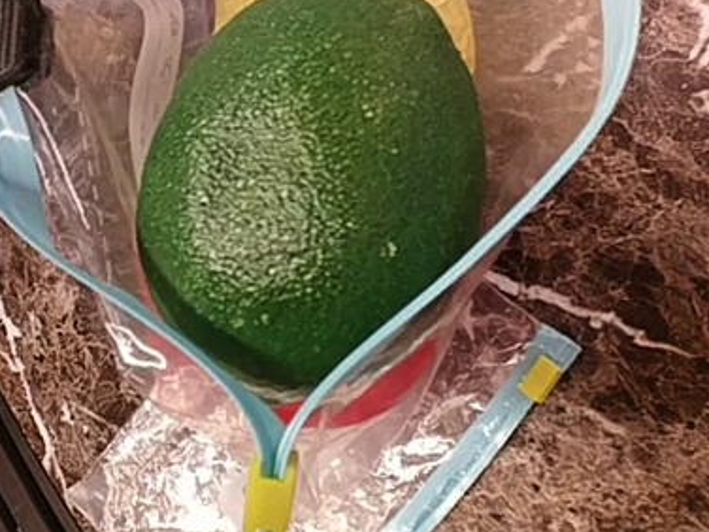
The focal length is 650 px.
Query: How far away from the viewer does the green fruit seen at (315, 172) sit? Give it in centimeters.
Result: 10.9 centimetres.
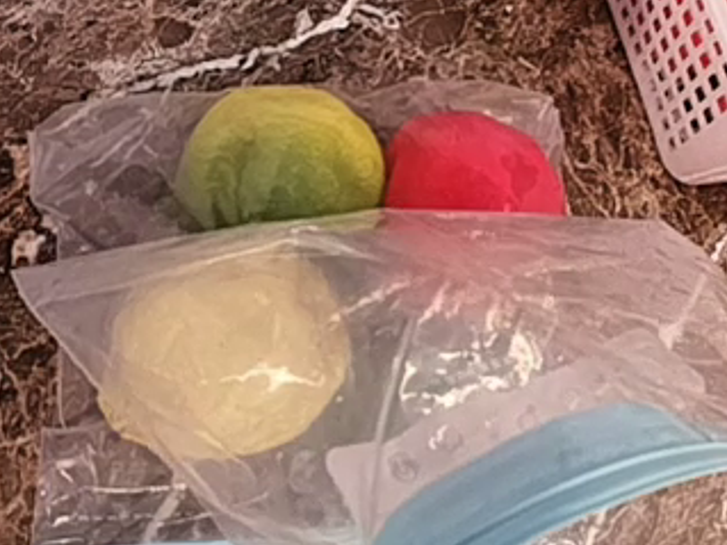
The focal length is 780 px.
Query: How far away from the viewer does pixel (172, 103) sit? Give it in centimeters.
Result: 30.9 centimetres.
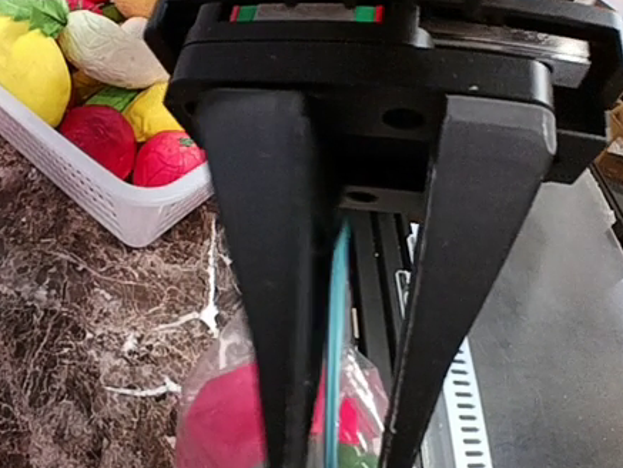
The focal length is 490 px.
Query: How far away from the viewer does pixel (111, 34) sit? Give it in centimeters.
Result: 36.5 centimetres.
